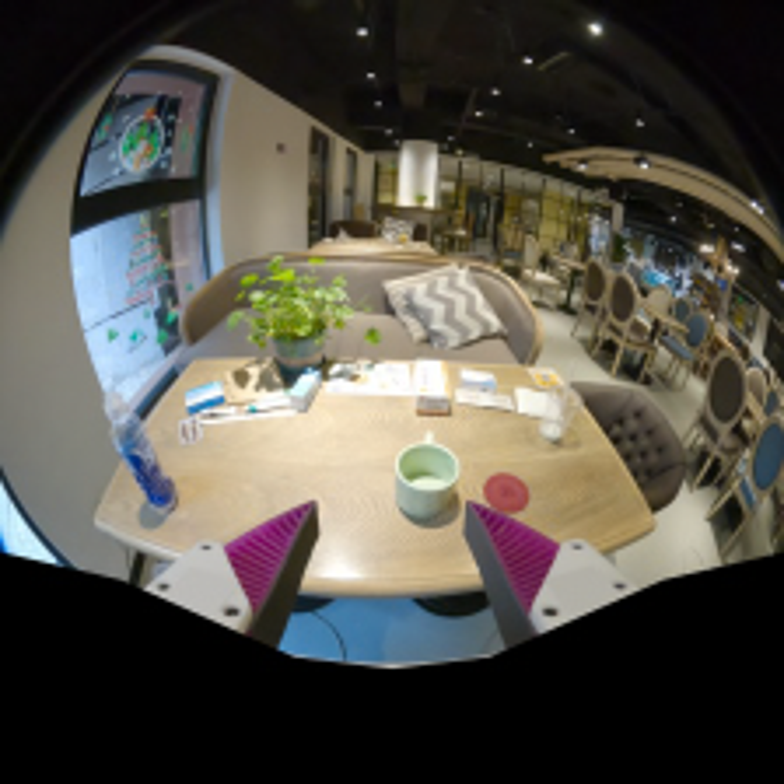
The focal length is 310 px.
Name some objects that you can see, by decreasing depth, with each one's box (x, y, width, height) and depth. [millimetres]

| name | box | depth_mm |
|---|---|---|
| green potted plant | [609, 231, 21, 35] | 4448 |
| wooden dining chair | [522, 234, 42, 67] | 3399 |
| wooden dining chair | [570, 259, 39, 77] | 2491 |
| wooden dining chair | [592, 273, 62, 109] | 2115 |
| gray zigzag pillow | [406, 270, 102, 80] | 1445 |
| gray sofa | [182, 252, 360, 112] | 1385 |
| blue and white box | [458, 368, 39, 24] | 780 |
| blue and white box | [287, 371, 35, 42] | 675 |
| green potted plant | [228, 256, 129, 118] | 657 |
| blue and white box | [186, 382, 38, 31] | 637 |
| clear drinking glass | [539, 385, 45, 56] | 576 |
| light green mug | [396, 430, 62, 88] | 525 |
| red round coaster | [483, 472, 45, 39] | 515 |

